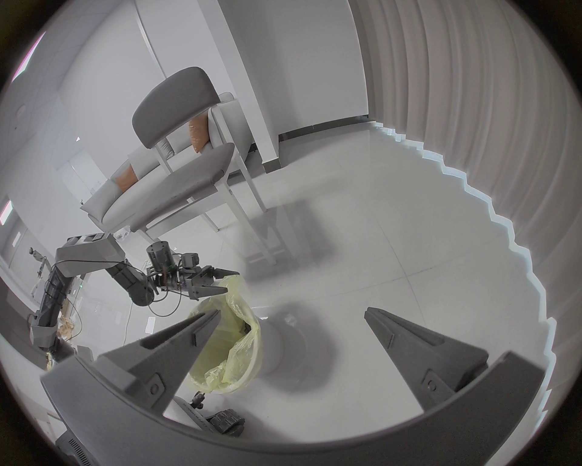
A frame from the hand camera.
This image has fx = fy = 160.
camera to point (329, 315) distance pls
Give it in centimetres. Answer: About 47.1 cm.
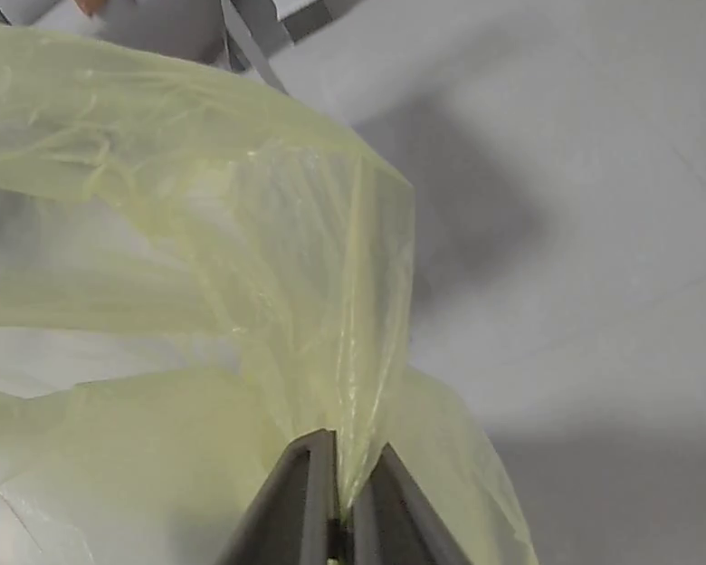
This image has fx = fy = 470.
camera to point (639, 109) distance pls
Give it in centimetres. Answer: About 64.4 cm.
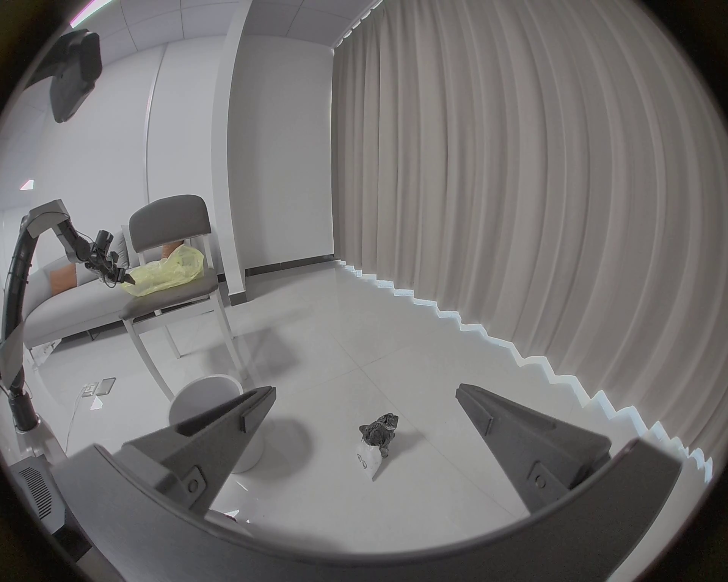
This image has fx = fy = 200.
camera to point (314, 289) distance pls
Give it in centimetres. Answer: About 167.1 cm.
